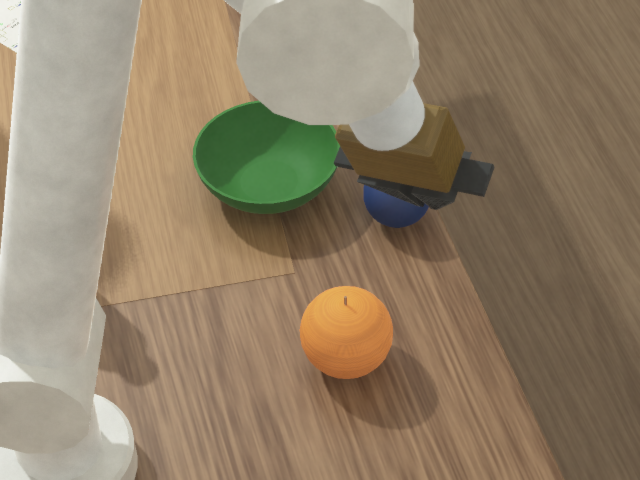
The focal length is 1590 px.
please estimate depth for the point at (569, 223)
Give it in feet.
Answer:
9.0 feet.
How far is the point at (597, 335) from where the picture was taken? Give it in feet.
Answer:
8.4 feet.
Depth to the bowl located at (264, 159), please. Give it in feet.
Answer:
5.3 feet.
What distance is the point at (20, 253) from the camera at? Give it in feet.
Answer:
3.7 feet.
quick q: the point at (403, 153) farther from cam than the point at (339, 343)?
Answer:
Nope.
